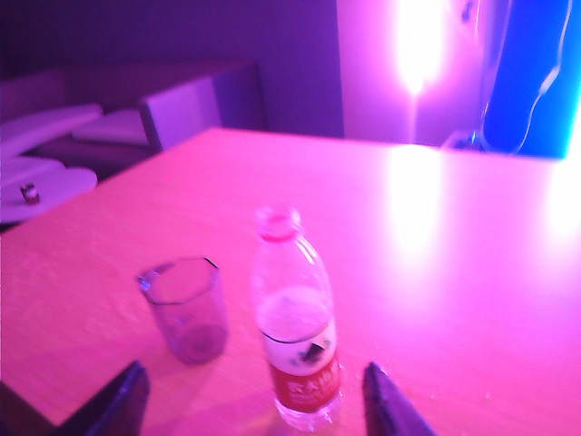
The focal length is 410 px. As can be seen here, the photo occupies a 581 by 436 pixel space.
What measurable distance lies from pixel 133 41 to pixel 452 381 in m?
2.786

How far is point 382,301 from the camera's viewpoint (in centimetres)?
52.7

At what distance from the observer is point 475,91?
1537 mm

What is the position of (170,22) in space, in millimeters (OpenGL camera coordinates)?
(-718, 1112, -2375)

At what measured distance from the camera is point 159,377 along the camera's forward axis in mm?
465

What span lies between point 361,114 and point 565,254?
4.648 ft

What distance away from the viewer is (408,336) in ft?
1.553

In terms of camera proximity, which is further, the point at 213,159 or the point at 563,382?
the point at 213,159

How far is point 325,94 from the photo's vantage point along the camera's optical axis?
205.1 cm

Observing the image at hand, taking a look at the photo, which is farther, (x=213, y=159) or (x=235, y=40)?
(x=235, y=40)

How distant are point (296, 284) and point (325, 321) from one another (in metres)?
0.044

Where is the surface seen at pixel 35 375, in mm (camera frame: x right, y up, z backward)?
(-308, -188, -489)

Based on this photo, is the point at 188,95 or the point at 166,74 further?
the point at 166,74

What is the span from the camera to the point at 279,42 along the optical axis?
2053 mm

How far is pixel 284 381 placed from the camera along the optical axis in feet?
1.164

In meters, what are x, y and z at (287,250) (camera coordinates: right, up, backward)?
(-0.006, -0.025, -0.306)

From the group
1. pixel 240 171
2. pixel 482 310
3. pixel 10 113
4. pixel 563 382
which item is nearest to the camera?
pixel 563 382

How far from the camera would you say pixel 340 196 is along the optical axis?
0.781 m

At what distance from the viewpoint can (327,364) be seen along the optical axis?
0.350 meters

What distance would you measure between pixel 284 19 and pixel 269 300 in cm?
194.5

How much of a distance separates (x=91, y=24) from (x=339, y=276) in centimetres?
290.6

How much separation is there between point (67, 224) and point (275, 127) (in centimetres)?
165.0

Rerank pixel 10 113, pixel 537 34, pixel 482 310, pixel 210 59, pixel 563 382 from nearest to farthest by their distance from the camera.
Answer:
pixel 563 382 → pixel 482 310 → pixel 537 34 → pixel 210 59 → pixel 10 113
